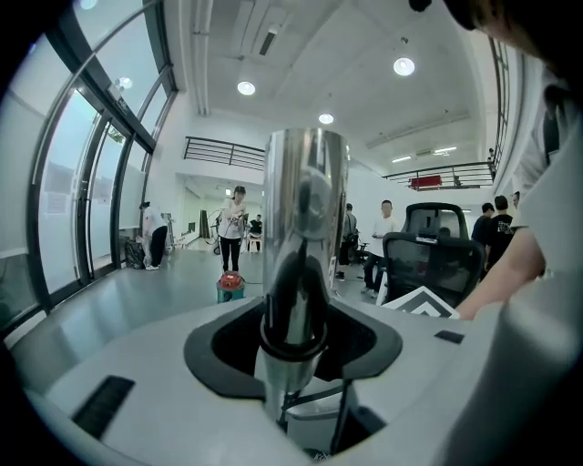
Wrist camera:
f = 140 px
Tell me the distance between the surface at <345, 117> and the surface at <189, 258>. 7.79 meters.
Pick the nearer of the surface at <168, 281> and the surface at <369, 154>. The surface at <168, 281>.
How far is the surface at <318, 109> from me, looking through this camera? 4.57 meters.
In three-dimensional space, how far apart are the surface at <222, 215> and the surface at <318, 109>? 5.89 meters.
